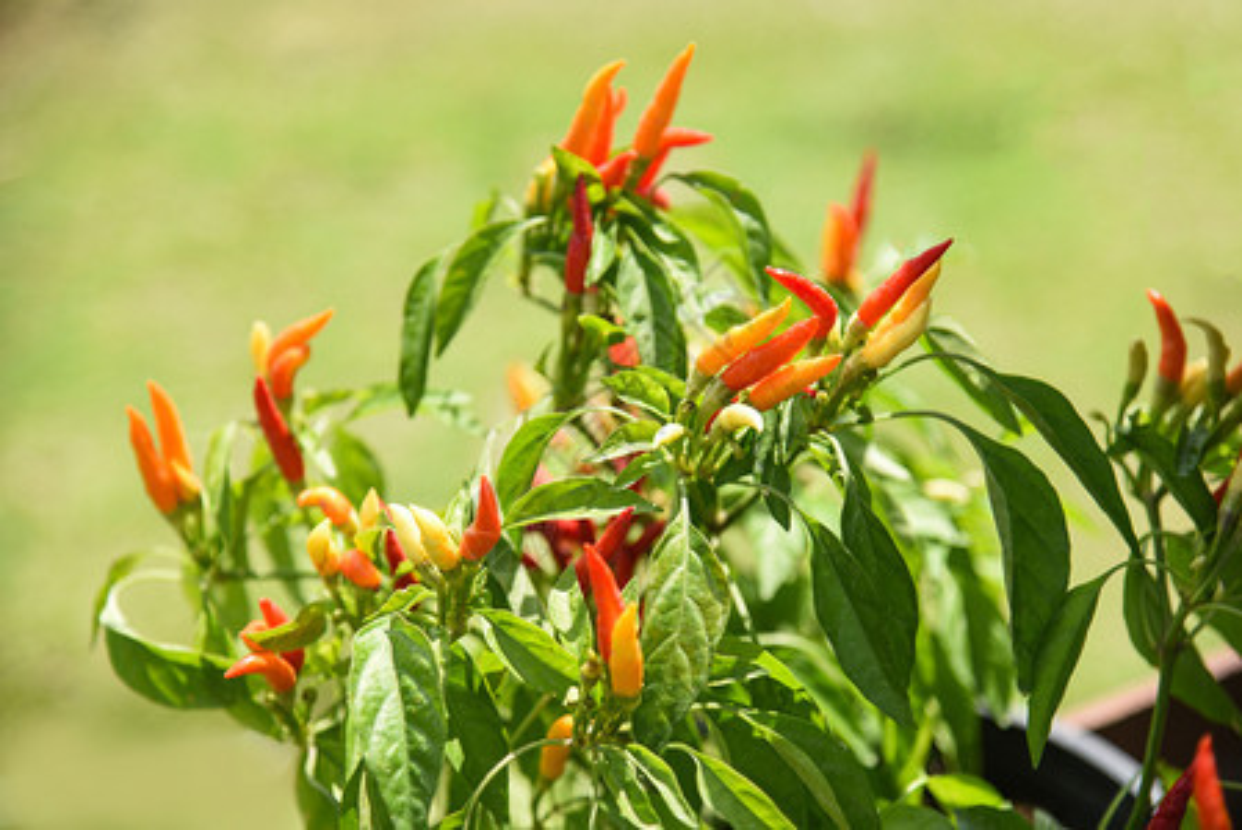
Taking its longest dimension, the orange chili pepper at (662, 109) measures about 3.6cm.
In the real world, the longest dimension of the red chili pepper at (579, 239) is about 3.3cm.
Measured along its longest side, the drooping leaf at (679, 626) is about 5.9cm.
